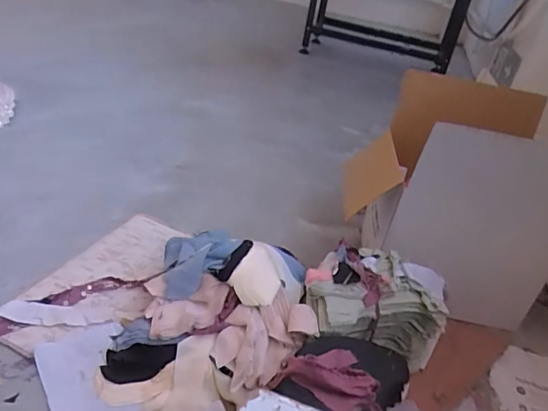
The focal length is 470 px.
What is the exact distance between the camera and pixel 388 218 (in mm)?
1155

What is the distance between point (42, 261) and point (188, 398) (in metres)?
0.54

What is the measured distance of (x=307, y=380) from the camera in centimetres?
73.8

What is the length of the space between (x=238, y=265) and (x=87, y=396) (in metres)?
0.36

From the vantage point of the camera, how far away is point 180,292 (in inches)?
38.36

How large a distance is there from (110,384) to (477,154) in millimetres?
879

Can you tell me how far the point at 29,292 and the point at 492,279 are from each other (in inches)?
43.09

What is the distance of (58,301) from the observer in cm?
103.2

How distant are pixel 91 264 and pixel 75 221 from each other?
21.3cm

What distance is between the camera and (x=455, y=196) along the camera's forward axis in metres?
1.10

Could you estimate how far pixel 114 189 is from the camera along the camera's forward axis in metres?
1.46

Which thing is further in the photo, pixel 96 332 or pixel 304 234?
pixel 304 234

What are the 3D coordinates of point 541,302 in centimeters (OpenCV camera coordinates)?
(73.4, 26.5, 129.4)

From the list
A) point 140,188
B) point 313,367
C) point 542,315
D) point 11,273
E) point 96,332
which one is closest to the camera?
point 313,367

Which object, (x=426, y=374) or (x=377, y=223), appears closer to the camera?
(x=426, y=374)

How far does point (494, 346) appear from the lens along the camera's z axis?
1.15m

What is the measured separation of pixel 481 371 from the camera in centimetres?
108.1

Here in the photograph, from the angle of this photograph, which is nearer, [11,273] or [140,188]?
[11,273]

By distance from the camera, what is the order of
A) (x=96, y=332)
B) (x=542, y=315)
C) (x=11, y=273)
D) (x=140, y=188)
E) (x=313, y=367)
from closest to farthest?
(x=313, y=367)
(x=96, y=332)
(x=11, y=273)
(x=542, y=315)
(x=140, y=188)

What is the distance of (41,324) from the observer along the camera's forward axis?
3.210ft

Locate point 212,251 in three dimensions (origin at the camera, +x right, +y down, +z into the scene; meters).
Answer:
(-0.125, 0.094, 0.961)

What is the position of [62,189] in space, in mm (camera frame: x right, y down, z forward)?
(-618, -46, 1380)

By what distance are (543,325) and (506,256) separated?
0.24 metres
